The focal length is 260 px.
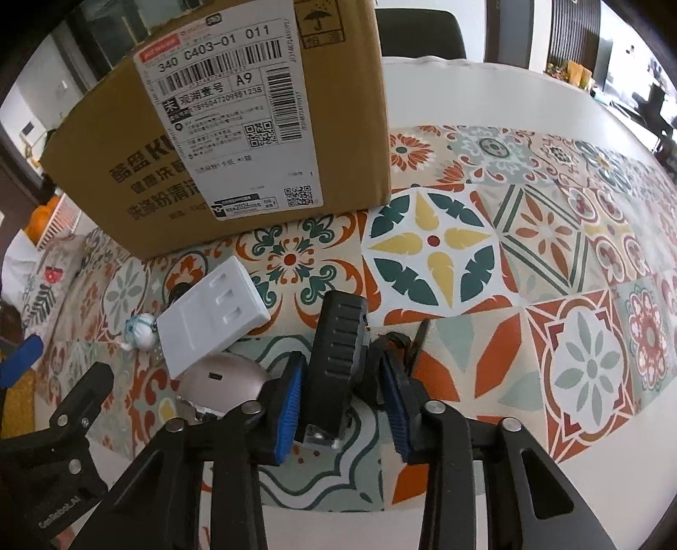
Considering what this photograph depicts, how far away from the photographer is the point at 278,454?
2.38 inches

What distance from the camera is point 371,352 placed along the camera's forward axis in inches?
4.28

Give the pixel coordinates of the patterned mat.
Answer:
(571, 296)

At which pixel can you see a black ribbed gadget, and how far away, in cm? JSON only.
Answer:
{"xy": [338, 351], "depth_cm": 10.5}

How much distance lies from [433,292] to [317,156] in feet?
0.32

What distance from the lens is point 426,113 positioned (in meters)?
0.23

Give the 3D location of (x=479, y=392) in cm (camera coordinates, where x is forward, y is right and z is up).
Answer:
(11.3, 7.0, -5.2)

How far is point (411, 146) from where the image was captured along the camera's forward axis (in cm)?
20.0

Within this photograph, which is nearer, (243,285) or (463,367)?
(463,367)

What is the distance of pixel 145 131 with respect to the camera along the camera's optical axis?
0.290ft

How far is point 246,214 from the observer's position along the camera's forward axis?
0.529ft

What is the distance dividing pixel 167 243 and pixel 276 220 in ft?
0.33

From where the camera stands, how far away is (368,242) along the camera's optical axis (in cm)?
16.2

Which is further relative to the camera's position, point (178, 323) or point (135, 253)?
point (135, 253)

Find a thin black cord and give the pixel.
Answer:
(419,339)

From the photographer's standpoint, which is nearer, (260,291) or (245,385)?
(245,385)

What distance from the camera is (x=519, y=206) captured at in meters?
0.15

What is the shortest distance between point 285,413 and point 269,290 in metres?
0.10

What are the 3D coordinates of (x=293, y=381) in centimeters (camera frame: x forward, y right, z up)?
(9.0, -1.8, -3.3)

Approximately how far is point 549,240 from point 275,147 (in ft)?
0.61
